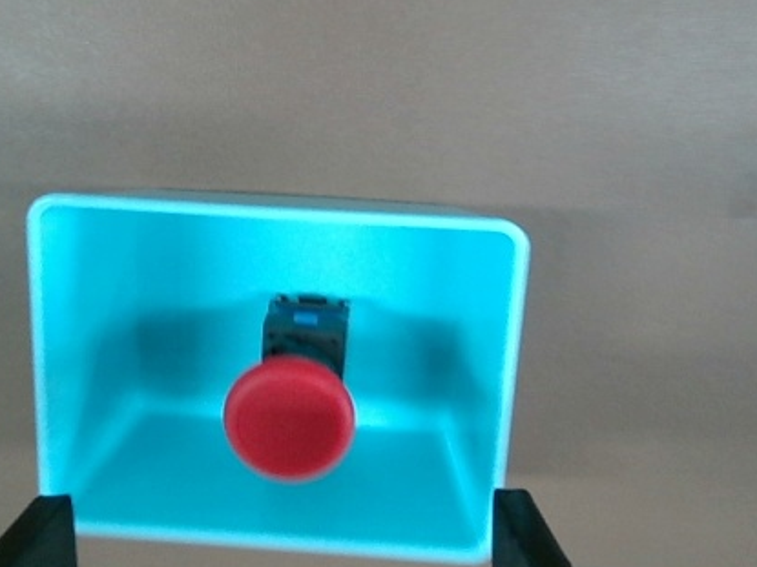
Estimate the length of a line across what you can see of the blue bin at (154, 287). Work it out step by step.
Real size: about 14.6 cm
Edge pixels: (36, 354), (512, 390)
Size in pixels = sqrt((512 - 36)^2 + (390 - 354)^2) = 477 px
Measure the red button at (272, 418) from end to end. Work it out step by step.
Real size: about 3.8 cm
Edge pixels: (225, 418), (354, 418)
Size in pixels = 354 - 225 = 129 px
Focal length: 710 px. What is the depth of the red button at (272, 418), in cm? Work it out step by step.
Depth = focal length * real size / size in pixels = 710 * 3.8 / 129 = 20.9 cm
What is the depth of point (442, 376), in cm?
28.5
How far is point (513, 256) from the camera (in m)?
0.201
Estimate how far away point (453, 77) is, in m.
0.261
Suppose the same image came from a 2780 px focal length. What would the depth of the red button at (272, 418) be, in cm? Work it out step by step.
Depth = focal length * real size / size in pixels = 2780 * 3.8 / 129 = 81.9 cm
